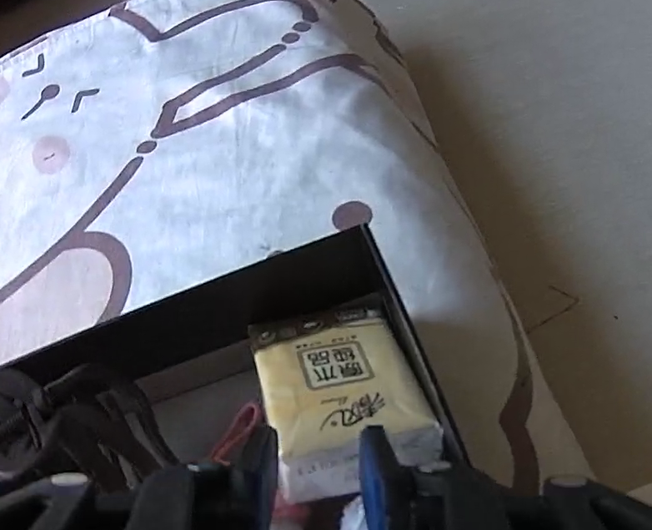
how far away is the tissue pack @ (334, 384) from the camera in this shot
20.9 cm

How far off is the clip @ (34, 417) from whoever took this picture?
17.9 cm

How far does the spot at (466, 4) lie from the point of view of this shot?
66.2 cm

Compute the depth of the spot at (607, 83) in camera coordinates.
54.9 cm

For my depth test, please say which of the spot at (459, 381) and the spot at (343, 48) is the farther object.
the spot at (343, 48)

Work out how far the spot at (425, 424) is from the camera's viewpoint.
19.2 cm

From this vantage point, how far off is the spot at (435, 8)?
67.0 cm

